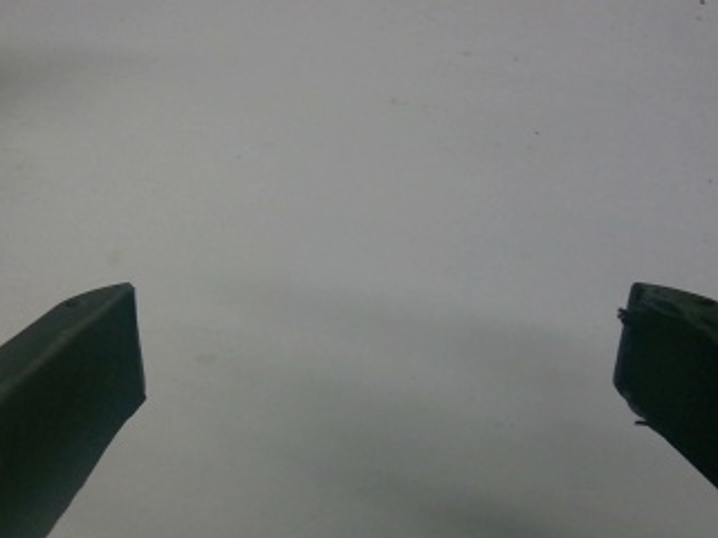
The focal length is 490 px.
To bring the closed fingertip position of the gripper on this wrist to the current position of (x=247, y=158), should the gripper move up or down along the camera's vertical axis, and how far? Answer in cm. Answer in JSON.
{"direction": "up", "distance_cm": 5.5}

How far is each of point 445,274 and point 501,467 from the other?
2.39 inches

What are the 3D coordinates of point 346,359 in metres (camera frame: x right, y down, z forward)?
(-0.004, 0.027, 0.144)

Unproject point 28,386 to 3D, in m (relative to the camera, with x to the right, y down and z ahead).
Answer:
(-0.041, 0.015, 0.058)

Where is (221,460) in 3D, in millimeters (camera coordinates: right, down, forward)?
(-37, 51, 127)

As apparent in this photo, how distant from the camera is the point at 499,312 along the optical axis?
0.152 metres

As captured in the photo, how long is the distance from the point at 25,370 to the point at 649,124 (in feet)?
0.739

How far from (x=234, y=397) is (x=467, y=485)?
67 millimetres

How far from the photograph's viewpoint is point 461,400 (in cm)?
13.6

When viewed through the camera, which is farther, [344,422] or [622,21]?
[622,21]

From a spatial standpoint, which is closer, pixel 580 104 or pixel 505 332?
pixel 505 332

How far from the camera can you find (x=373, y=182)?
188 mm

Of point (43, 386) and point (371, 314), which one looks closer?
point (43, 386)

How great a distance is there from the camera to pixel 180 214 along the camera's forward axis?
182 mm

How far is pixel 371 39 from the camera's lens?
0.251 meters

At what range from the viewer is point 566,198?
17.9 cm

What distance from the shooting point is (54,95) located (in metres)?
0.236

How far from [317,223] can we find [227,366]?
6.1cm

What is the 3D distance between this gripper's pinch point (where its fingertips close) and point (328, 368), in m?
0.038

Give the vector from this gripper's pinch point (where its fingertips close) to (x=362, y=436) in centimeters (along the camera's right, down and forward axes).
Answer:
(-0.1, 3.6, 1.8)

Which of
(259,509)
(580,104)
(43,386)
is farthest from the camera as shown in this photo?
(580,104)

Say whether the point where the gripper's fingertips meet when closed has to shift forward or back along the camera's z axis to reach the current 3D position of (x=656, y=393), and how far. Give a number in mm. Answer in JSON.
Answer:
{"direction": "back", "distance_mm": 28}

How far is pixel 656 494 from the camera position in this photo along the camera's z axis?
0.395ft

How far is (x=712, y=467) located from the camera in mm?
76

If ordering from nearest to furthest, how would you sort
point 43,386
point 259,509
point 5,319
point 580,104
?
point 43,386 → point 259,509 → point 5,319 → point 580,104

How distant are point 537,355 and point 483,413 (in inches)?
0.97
